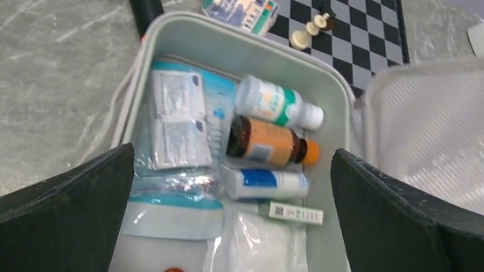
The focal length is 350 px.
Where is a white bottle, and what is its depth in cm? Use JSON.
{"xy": [245, 184], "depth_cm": 32.4}
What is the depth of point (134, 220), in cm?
30.9
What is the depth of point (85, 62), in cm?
34.5
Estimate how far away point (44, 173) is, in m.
0.30
